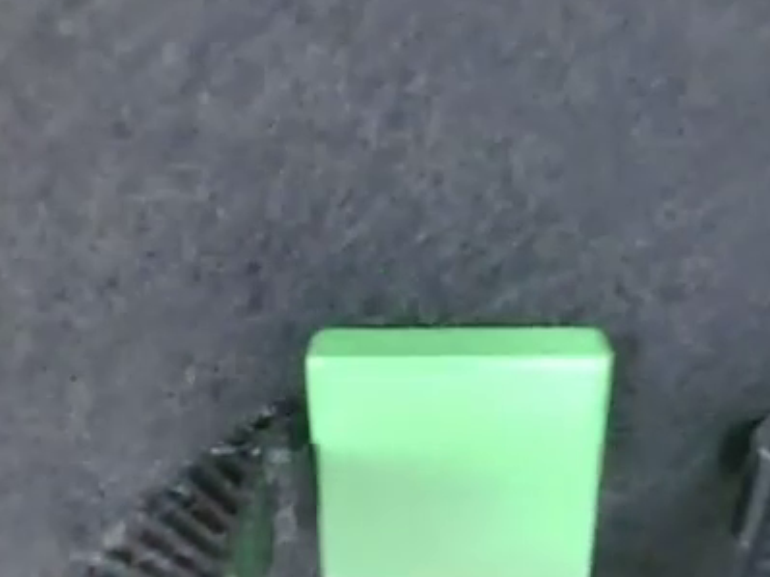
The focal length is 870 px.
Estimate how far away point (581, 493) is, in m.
0.122
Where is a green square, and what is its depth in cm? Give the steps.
Position in the image: (458, 458)
Edge pixels: (315, 459), (603, 459)
Apparent size = 603 − 315 = 288 px
Physical size ≈ 3.9 cm
Depth = focal length × physical size / apparent size = 870 × 3.9 / 288 = 11.8 cm
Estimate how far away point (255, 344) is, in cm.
12.3
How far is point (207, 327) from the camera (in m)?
0.122
